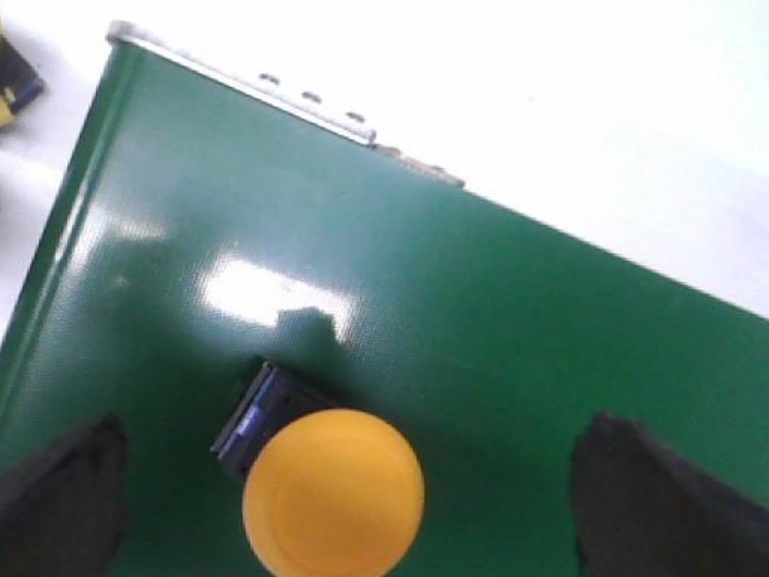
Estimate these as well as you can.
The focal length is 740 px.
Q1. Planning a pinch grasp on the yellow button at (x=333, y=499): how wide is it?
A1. About 3.9 centimetres.

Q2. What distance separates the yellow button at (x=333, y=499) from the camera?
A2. Maybe 16.3 centimetres.

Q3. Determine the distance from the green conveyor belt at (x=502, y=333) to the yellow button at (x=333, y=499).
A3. About 10.0 centimetres.

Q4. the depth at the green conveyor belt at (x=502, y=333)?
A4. 24.0 centimetres.

